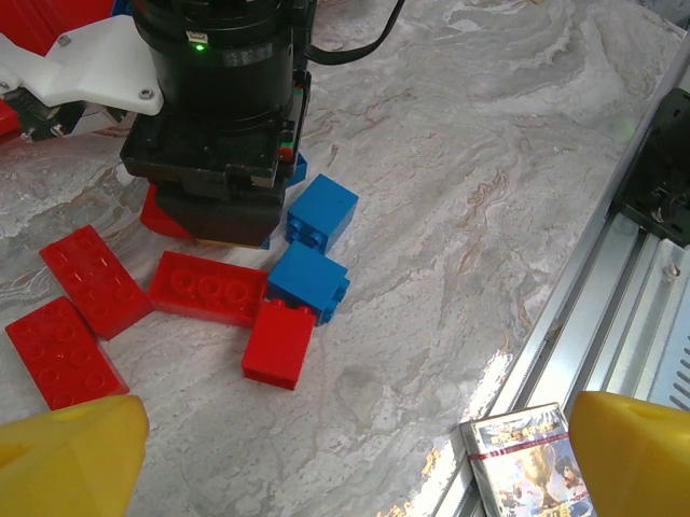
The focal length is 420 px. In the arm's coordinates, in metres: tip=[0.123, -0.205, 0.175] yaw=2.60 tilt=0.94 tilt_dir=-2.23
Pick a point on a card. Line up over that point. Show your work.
Card: at (526, 458)
Going straight down, the gripper lands at: (307, 456)
Error right in the image ≈ 0.123 m
Error up in the image ≈ -0.001 m
Image right, in the arm's axes = (cos(yaw), sin(yaw)) = (cos(2.60), sin(2.60)) = (-0.857, 0.516)
Image up, in the arm's axes = (-sin(yaw), cos(yaw)) = (-0.516, -0.857)
Move = error right × image right + error up × image up = 0.123 × (-0.857, 0.516) + (-0.001) × (-0.516, -0.857) = (-0.105, 0.064) m
Target = tip + move = (0.123, -0.205) + (-0.105, 0.064) = (0.018, -0.141) m
Distance to move = √((-0.105)² + 0.064²) = 0.123 m
Lined up to begin with (within 0.02 m)? 0.123 ≥ 0.02, so no
